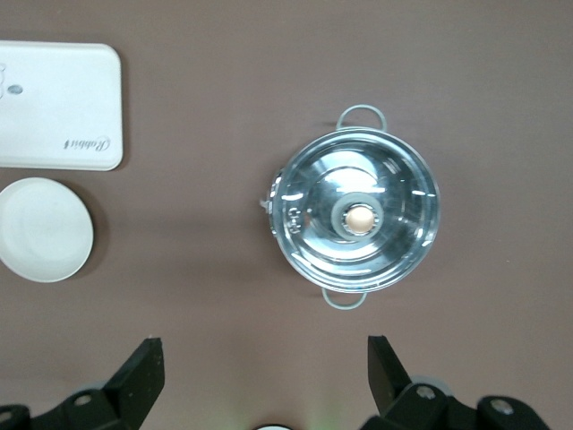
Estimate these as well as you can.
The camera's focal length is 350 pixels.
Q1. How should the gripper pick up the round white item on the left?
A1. Grip it gently by its rim and keep it level while lifting.

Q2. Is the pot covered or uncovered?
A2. Covered with a lid

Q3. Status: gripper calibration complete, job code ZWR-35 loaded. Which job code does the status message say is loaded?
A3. The loaded job code is ZWR-35.

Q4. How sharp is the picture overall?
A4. Fairly clear, slightly soft

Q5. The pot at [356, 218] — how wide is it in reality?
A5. About 24.2 cm

